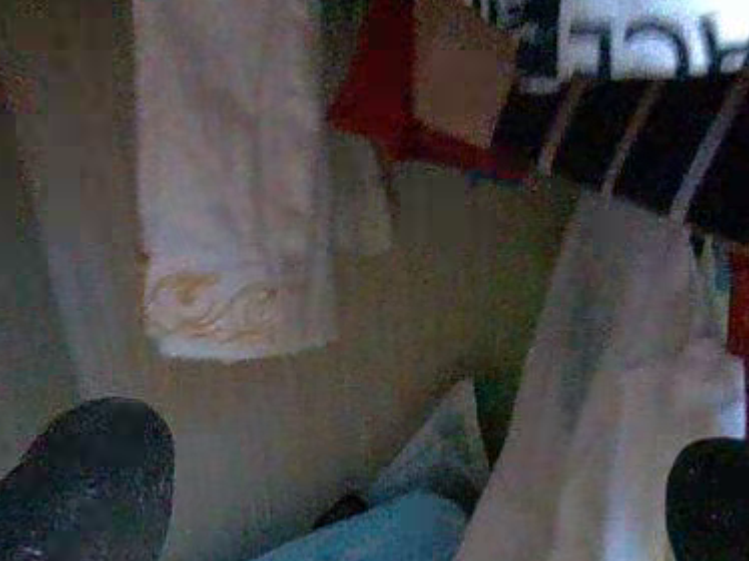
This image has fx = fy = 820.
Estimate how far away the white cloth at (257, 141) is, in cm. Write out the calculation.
True size ≈ 7.5 cm
Edges: (137, 147), (325, 138)
Size in the image = √((325 − 137)² + (147 − 138)²) = 188 px
Depth = focal length × true size / size in the image = 820 × 7.5 / 188 = 32.7 cm
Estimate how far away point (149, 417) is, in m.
0.096
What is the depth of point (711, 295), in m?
0.251
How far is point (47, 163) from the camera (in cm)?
50.0
